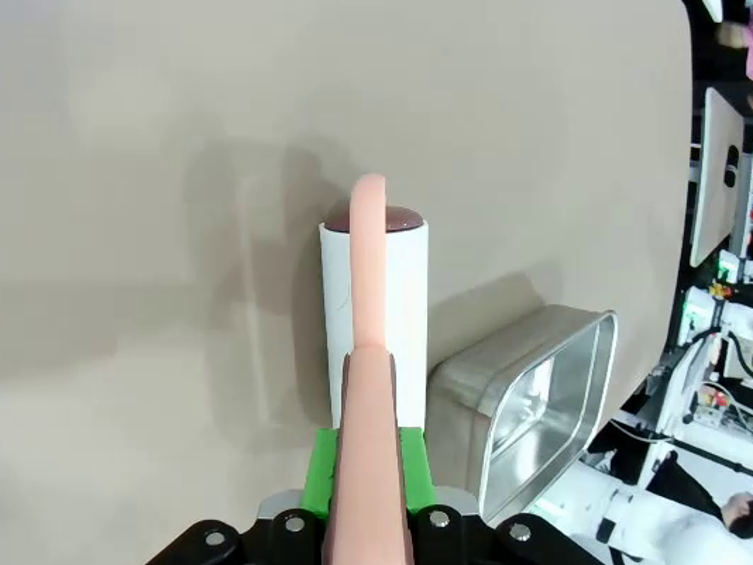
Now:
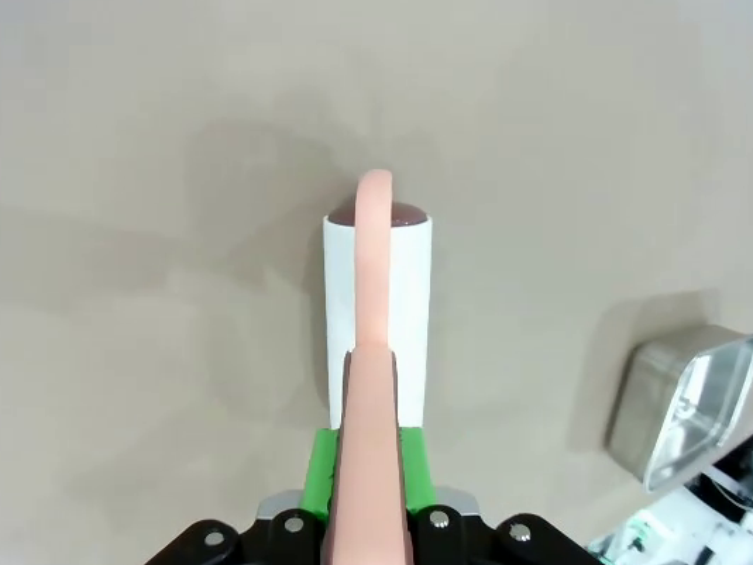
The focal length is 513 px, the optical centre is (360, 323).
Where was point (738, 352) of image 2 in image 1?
[593, 336]
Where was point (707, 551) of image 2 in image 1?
[606, 522]
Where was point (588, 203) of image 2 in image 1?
[287, 200]
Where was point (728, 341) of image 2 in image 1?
[570, 332]
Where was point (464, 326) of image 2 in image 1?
[109, 435]
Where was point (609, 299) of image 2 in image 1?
hidden
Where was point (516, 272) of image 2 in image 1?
[172, 339]
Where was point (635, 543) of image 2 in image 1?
hidden
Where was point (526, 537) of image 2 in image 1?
on the gripper
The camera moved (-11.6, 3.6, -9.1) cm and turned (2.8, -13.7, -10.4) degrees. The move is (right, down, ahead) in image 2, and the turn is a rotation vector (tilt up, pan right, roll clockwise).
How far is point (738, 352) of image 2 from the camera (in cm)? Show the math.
In image 1: (593, 336)
Lens distortion: too large to triangulate
Depth by eye ≈ 41.6 cm
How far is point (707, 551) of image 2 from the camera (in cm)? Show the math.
In image 1: (606, 522)
Lens distortion: too large to triangulate
Depth by eye ≈ 67.7 cm
